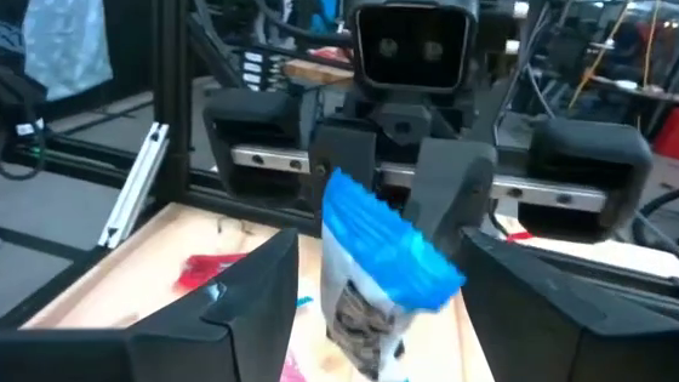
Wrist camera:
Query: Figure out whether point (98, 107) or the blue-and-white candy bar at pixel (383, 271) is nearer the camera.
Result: The blue-and-white candy bar at pixel (383, 271).
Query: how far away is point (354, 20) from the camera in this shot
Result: 152 mm.
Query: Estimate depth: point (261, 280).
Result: 73 mm.
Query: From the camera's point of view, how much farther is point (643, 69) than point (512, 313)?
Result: 3357 mm.
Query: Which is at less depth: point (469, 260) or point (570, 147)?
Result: Point (469, 260).
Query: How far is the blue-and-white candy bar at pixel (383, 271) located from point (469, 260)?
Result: 23 mm.
